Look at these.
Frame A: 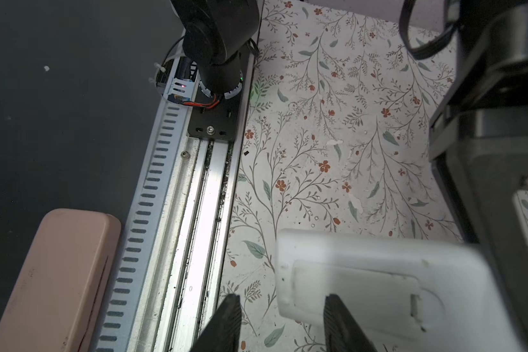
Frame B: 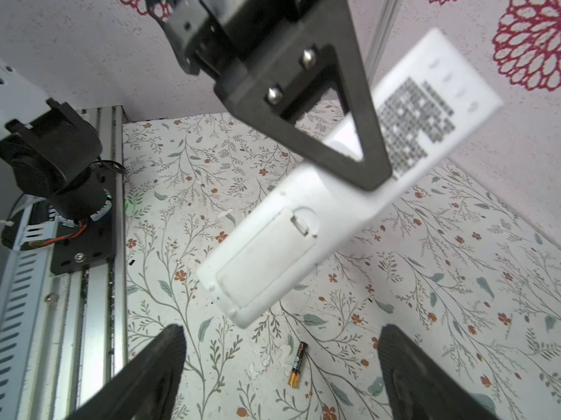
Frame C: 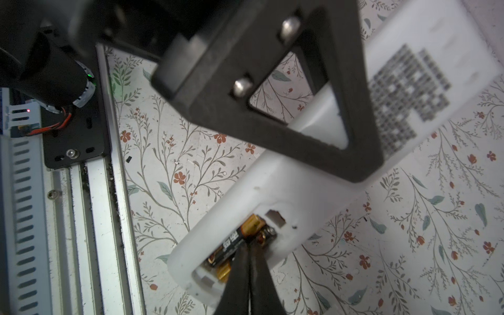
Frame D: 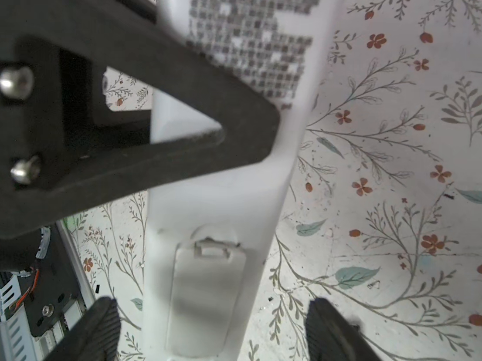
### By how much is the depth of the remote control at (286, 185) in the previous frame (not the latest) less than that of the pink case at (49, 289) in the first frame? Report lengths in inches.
5.4 in

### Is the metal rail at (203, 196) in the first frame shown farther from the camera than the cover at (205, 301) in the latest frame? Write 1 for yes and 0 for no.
1

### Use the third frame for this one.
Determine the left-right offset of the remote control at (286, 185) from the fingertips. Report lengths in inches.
0.7 in right

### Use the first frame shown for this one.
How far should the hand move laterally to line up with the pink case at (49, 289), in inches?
9.4 in left

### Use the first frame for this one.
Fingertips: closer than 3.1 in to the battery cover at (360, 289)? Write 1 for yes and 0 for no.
1

